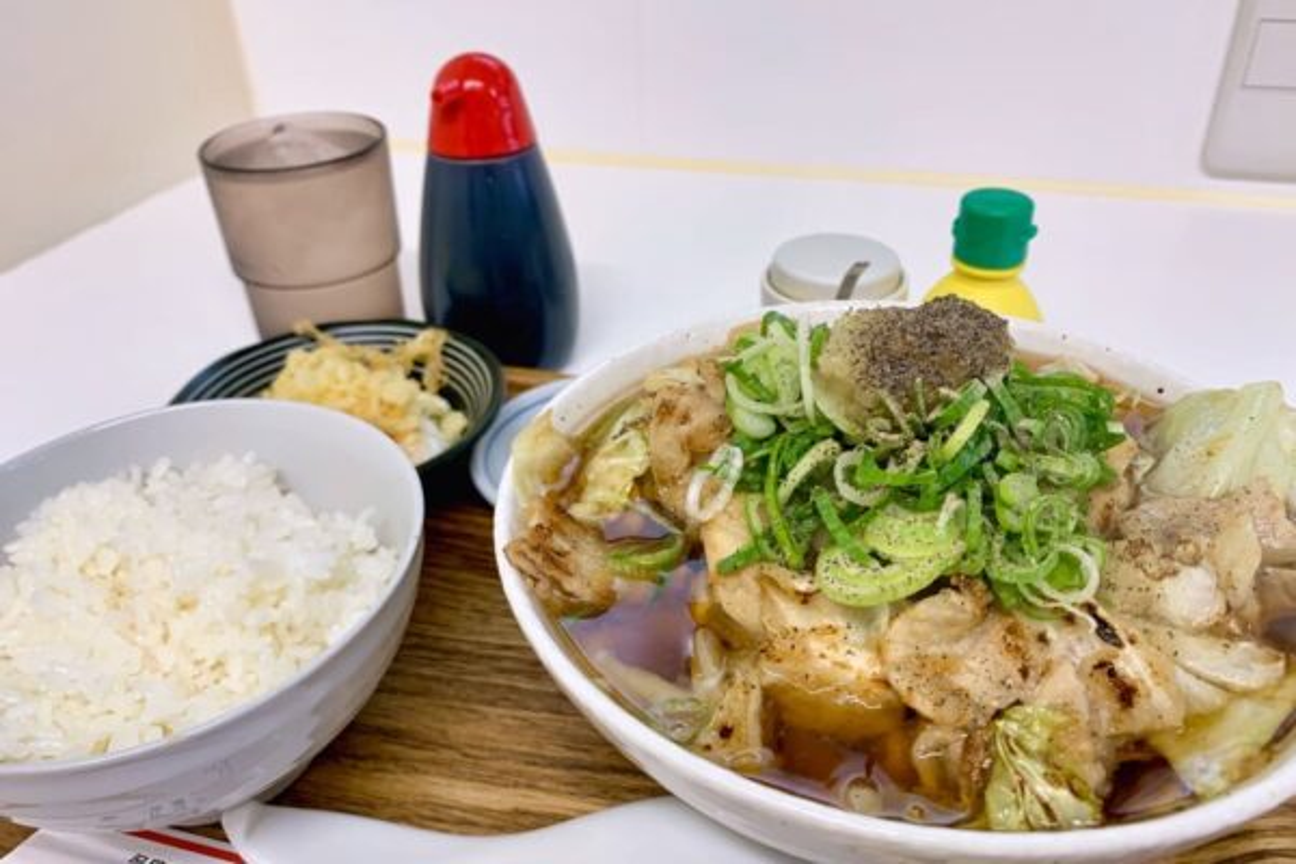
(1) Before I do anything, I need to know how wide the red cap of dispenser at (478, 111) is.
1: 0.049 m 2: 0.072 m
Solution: 1: 0.049 m
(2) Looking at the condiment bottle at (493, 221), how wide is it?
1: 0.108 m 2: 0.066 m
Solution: 2: 0.066 m
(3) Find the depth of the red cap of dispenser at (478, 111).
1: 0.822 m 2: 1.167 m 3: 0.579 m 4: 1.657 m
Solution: 3: 0.579 m
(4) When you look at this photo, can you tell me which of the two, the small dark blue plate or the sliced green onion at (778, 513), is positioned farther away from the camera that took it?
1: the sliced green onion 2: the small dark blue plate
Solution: 2: the small dark blue plate
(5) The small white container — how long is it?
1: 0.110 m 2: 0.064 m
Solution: 2: 0.064 m
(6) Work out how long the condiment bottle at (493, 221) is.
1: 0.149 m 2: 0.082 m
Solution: 1: 0.149 m
